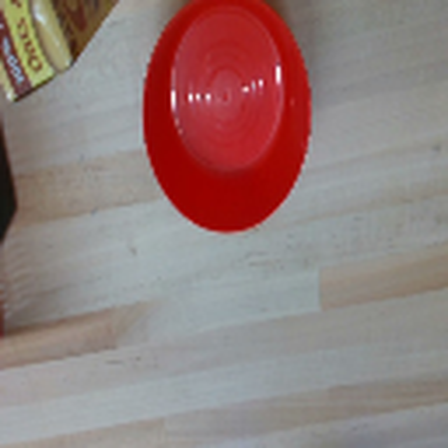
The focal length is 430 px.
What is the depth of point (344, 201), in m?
0.38
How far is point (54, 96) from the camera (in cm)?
35.6
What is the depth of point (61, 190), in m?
0.38
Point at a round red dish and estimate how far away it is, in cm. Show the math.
Position in the image: (229, 106)
Edges: (145, 115), (309, 115)
Span in the image = 309 - 145 = 164 px
Real span ~ 12.4 cm
Depth = focal length * real span / span in the image = 430 * 12.4 / 164 = 32.5 cm
